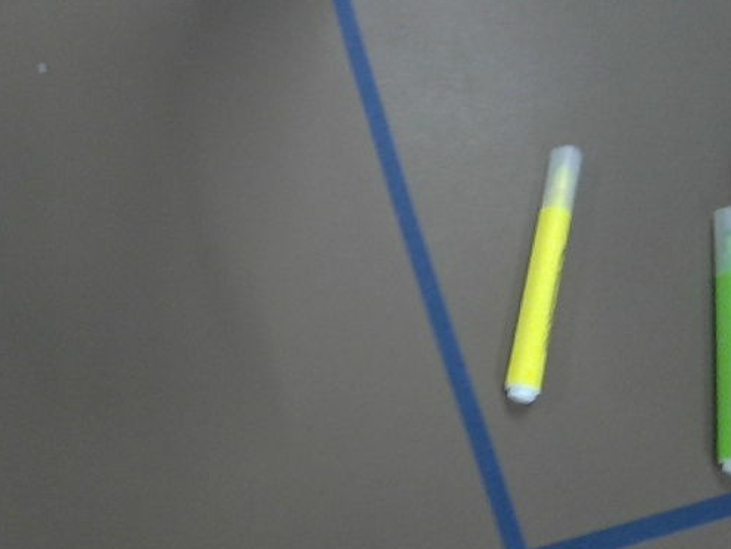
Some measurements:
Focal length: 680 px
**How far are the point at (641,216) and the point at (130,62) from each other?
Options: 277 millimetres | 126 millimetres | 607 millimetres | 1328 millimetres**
277 millimetres

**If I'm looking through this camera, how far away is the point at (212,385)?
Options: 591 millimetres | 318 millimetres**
318 millimetres

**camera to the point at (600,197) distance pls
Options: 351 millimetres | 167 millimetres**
351 millimetres

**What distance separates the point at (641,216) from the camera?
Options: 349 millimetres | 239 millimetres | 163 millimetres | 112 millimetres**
349 millimetres

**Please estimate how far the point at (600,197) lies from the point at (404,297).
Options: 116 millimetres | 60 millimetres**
116 millimetres

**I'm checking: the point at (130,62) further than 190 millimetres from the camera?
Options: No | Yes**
Yes

